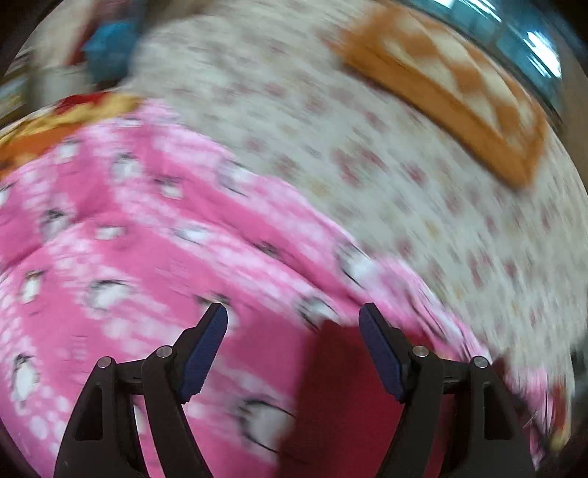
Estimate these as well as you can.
Looking at point x=400, y=377 and point x=154, y=146, the one further back is point x=154, y=146.
Out of point x=200, y=305 and point x=409, y=116, closest to the camera is point x=200, y=305.
From the viewpoint, point x=471, y=346 is farther than point x=103, y=245 by approximately 2.2 inches.
The depth of point x=114, y=297 is 6.3 inches.
The direct distance between point x=154, y=146 and point x=471, y=346 works out to 24.0 inches.
